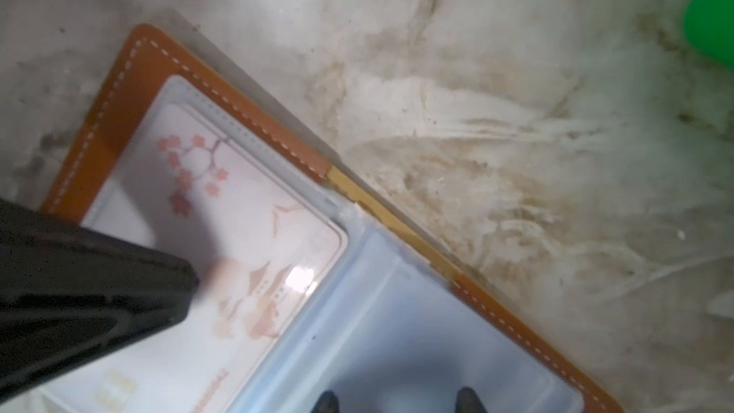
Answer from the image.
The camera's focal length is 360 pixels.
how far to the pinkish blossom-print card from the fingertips 7.6 centimeters.
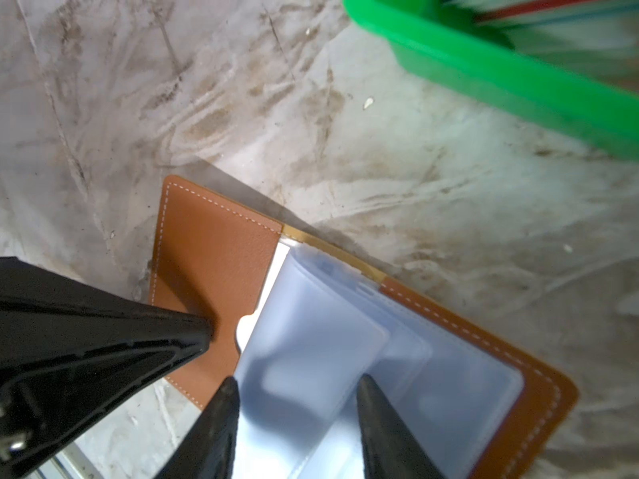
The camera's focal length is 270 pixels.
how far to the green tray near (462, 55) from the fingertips 10.0 centimeters.
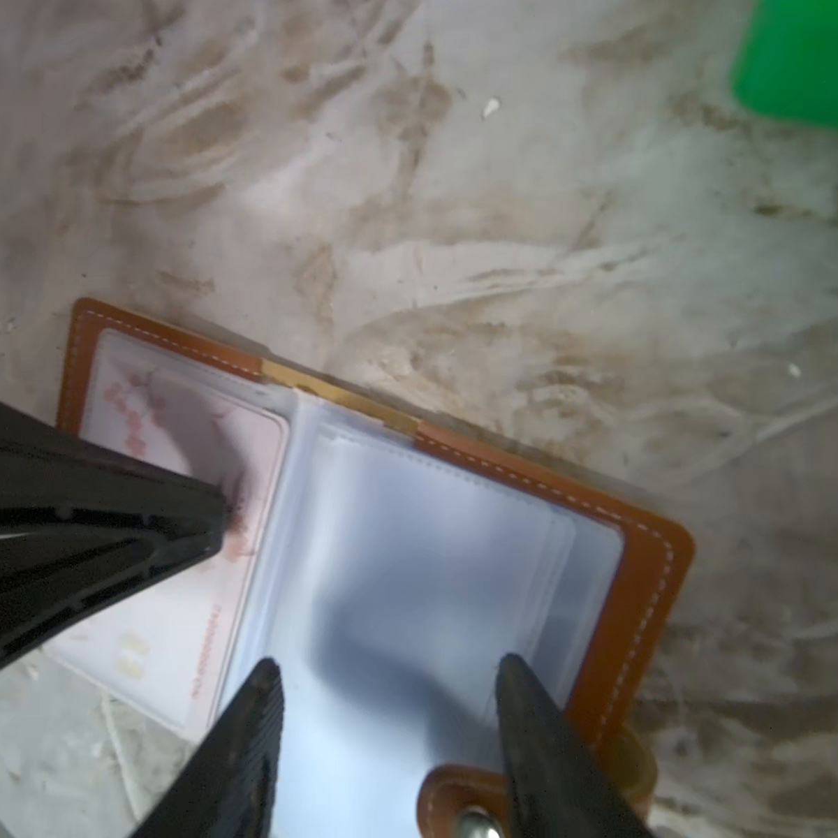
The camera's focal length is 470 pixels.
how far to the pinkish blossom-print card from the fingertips 8.1 centimeters.
